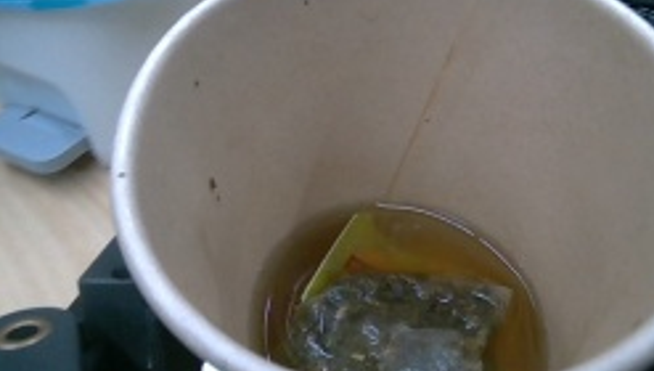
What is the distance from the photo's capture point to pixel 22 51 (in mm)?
328

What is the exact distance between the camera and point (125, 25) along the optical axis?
1.014ft

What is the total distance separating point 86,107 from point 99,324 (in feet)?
1.016

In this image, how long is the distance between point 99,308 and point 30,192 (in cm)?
35.2

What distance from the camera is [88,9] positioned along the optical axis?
0.965 feet

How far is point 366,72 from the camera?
4.21 inches

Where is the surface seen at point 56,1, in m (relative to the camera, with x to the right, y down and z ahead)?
(-0.133, -0.091, 0.285)

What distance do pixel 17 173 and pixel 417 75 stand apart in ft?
1.186

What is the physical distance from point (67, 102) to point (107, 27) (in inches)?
3.07

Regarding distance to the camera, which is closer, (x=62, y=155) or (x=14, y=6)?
(x=14, y=6)

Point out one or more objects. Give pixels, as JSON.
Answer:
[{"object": "paper cup", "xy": [422, 194]}, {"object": "wet tea bag", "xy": [395, 329]}]

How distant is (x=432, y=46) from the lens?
3.94 inches

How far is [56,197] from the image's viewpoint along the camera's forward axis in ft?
1.236

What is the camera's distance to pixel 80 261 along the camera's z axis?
34.2cm

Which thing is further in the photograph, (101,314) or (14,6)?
(14,6)

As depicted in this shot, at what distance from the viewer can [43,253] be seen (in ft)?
1.136

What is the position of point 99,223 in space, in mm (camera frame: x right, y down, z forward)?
(-141, 24, 362)
